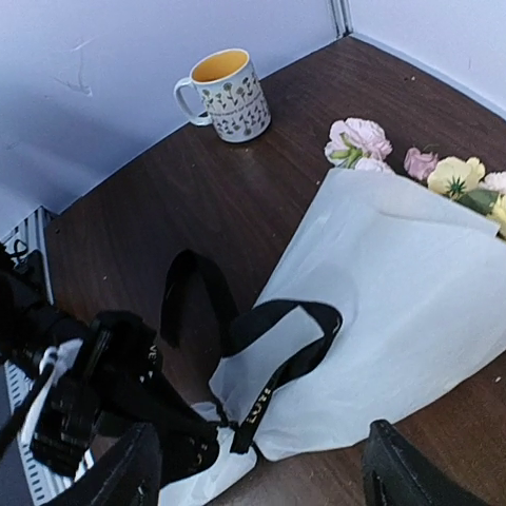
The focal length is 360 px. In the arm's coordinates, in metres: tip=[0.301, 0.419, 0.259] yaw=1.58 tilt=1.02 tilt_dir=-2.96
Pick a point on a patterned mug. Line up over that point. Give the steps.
Patterned mug: pixel (225, 81)
Where the gripper would land: (326, 450)
Gap right in the picture ≈ -0.072 m
Gap up in the picture ≈ 0.412 m
Picture right, in the arm's axes = (cos(yaw), sin(yaw)) = (cos(1.58), sin(1.58)) = (-0.009, 1.000)
Picture up, in the arm's axes = (-sin(yaw), cos(yaw)) = (-1.000, -0.009)
Move = gap right · picture right + gap up · picture up = -0.072 · (-0.009, 1.000) + 0.412 · (-1.000, -0.009) = (-0.411, -0.076) m
Target = tip + move = (0.301, 0.419) + (-0.411, -0.076) = (-0.110, 0.343) m
Length of the move = √((-0.411)² + (-0.076)²) = 0.418 m
Lined up before the move (within 0.02 m)? 0.418 ≥ 0.02, so no
